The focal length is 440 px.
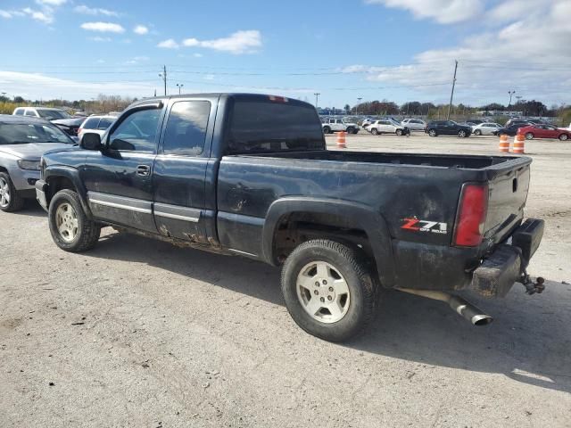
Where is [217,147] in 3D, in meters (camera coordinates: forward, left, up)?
(4.01, 0.61, 0.60)

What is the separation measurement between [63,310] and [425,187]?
3258 millimetres

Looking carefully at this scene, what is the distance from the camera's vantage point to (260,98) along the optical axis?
445 centimetres

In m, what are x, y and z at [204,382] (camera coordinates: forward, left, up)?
(2.94, 0.53, -1.12)

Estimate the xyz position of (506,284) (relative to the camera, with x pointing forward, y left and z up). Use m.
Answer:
(2.90, -1.44, -0.46)

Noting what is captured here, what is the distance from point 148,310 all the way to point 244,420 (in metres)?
1.76

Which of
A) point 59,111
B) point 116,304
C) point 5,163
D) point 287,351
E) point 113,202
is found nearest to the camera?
point 287,351

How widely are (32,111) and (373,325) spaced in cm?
2324

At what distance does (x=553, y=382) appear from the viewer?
2.96 meters

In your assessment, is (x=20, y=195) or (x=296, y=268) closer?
(x=296, y=268)

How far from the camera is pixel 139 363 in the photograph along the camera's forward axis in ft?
10.3

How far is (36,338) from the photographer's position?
3494mm

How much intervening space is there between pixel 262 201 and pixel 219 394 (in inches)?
60.0

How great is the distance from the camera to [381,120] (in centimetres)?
4462

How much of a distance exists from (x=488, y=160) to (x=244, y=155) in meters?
2.44

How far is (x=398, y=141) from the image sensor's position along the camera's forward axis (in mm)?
32781

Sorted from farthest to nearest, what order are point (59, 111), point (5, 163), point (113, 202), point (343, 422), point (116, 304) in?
point (59, 111) → point (5, 163) → point (113, 202) → point (116, 304) → point (343, 422)

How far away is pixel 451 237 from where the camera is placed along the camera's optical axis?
2840 millimetres

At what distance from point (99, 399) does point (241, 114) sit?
8.63ft

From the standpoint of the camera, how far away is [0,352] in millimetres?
3279

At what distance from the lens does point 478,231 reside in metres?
2.79

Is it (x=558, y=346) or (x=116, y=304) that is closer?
(x=558, y=346)
